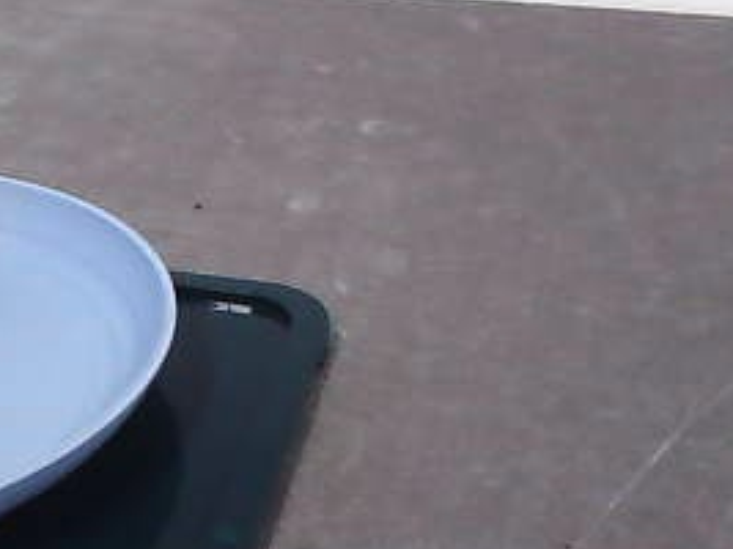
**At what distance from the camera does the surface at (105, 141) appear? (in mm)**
The surface at (105, 141) sits about 519 mm away.

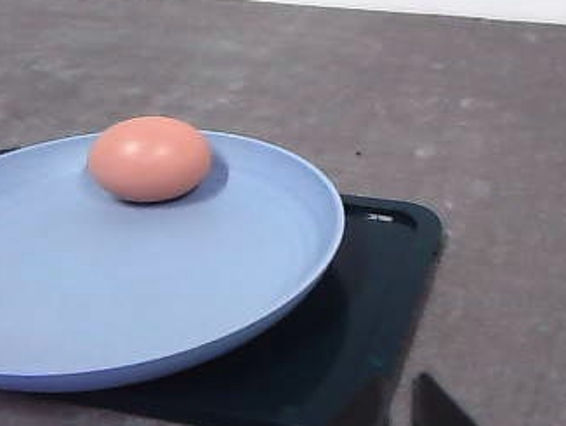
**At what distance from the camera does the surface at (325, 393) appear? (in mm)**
The surface at (325, 393) sits about 297 mm away.

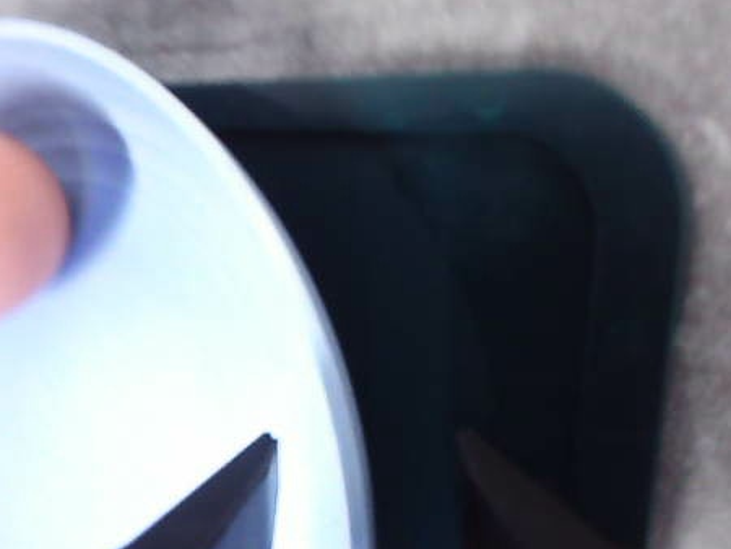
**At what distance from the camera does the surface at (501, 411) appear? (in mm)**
The surface at (501, 411) sits about 126 mm away.

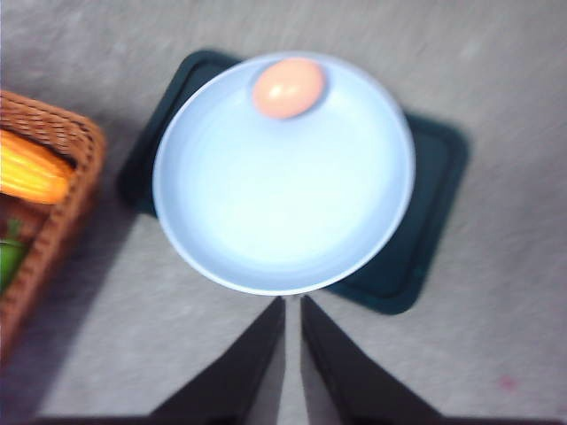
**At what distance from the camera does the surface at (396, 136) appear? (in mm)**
The surface at (396, 136) sits about 305 mm away.

